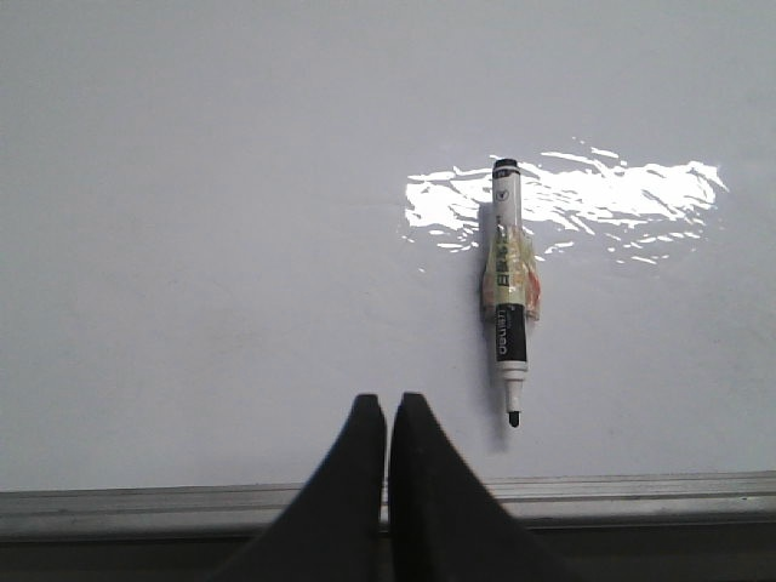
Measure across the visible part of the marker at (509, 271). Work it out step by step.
Real size ≈ 13.6 cm
Edge pixels: (505, 159), (515, 425)
Size in the image = √((515 - 505)² + (425 - 159)²) = 266 px
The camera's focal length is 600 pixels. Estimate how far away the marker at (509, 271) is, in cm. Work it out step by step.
Depth = focal length × real size / size in the image = 600 × 13.6 / 266 = 30.7 cm
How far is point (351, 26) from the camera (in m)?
0.39
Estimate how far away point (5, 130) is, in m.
0.35
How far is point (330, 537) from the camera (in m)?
0.07
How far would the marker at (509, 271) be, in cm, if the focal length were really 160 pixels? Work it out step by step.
Depth = focal length × real size / size in the image = 160 × 13.6 / 266 = 8.2 cm
